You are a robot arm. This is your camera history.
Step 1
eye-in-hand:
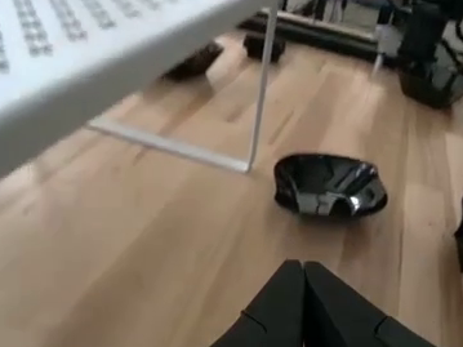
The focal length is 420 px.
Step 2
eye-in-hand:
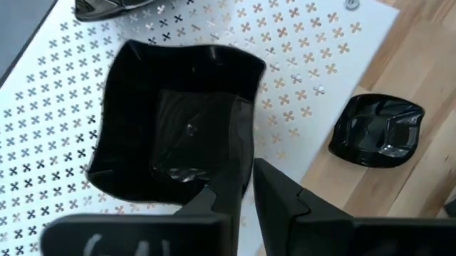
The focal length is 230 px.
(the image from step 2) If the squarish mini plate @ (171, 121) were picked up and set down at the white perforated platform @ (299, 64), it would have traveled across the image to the right.
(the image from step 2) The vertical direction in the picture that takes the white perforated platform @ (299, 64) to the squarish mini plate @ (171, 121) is down.
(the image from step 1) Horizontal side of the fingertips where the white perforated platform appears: left
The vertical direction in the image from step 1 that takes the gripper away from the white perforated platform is down.
